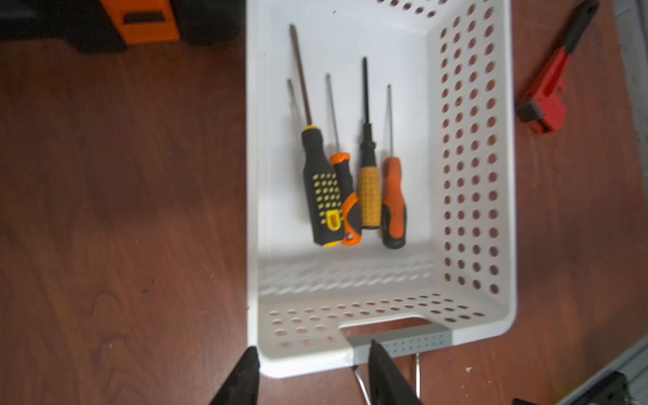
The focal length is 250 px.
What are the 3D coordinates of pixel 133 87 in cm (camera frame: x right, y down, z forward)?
(-15.5, -8.7, 20.0)

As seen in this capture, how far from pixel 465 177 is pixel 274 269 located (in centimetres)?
20.3

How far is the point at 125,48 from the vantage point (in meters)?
0.189

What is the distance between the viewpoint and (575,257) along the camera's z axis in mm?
361

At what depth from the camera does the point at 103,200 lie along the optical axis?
190mm

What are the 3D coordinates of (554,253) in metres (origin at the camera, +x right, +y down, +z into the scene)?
(0.315, 0.065, 0.348)

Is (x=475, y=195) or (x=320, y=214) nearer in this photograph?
(x=320, y=214)

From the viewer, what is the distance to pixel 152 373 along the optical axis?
0.635 ft

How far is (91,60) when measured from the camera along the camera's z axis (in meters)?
0.192

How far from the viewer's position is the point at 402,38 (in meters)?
0.282

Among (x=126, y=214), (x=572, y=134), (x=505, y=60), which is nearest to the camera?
(x=126, y=214)

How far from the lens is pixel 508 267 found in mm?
213

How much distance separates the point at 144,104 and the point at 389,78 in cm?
23.5

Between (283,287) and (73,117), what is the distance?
209mm

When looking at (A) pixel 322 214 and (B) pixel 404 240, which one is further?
(B) pixel 404 240

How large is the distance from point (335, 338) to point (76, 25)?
24.4cm

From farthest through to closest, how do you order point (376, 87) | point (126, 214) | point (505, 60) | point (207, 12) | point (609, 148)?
point (609, 148), point (376, 87), point (505, 60), point (126, 214), point (207, 12)

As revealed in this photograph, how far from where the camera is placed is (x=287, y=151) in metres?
0.237

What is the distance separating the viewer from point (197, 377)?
0.667 ft

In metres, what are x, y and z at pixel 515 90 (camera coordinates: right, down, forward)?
(0.253, -0.138, 0.339)

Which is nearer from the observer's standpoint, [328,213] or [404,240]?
[328,213]

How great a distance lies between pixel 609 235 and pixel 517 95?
0.256m

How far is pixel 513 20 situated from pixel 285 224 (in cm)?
39.6
